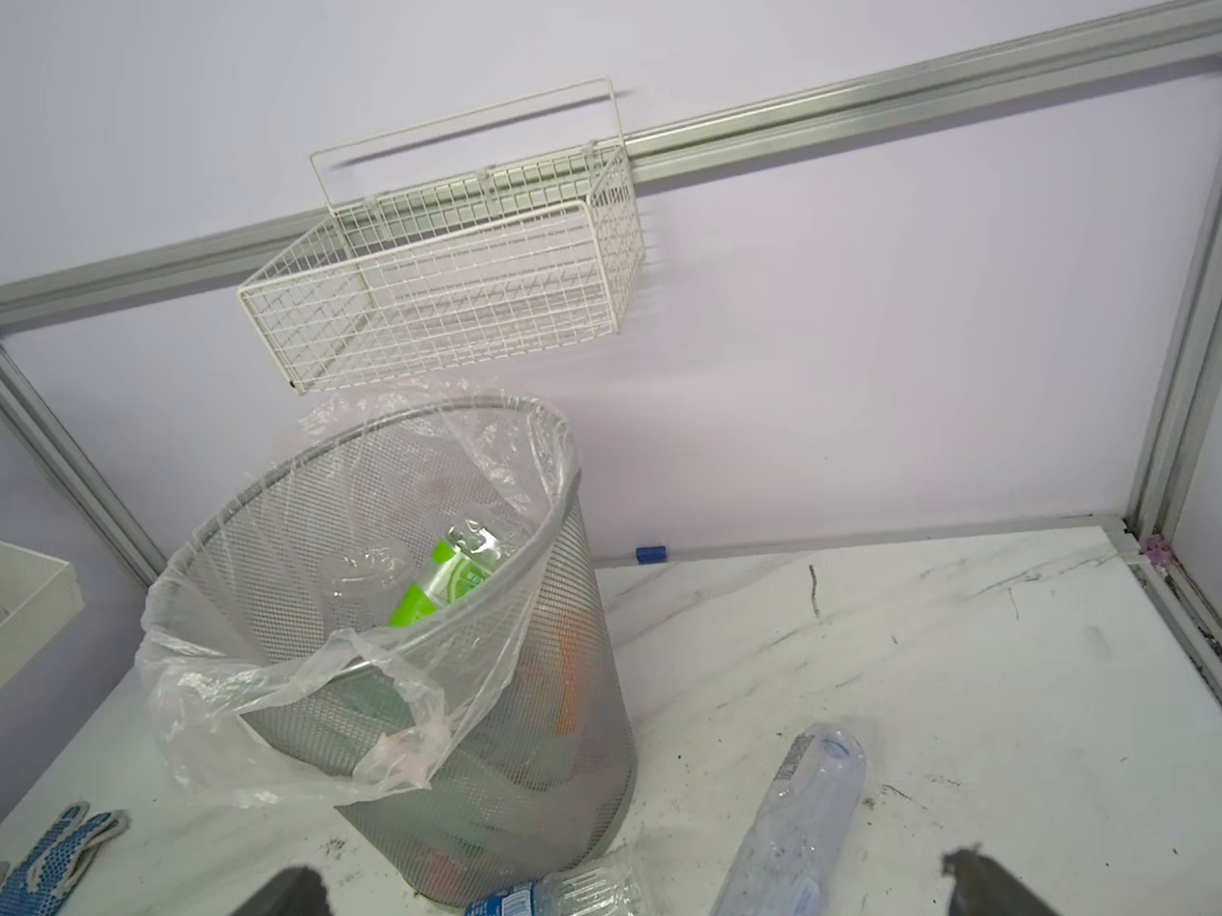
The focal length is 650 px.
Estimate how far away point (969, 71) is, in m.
0.462
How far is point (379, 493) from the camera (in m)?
0.518
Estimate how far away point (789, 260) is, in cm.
56.7
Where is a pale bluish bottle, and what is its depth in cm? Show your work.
Location: (770, 900)
Edges: (740, 848), (826, 886)
Span in pixels = √((826 - 740)² + (886 - 848)²) = 94 px
Physical span ≈ 5.8 cm
Distance from the camera = focal length × physical span / span in pixels = 650 × 5.8 / 94 = 40.1 cm
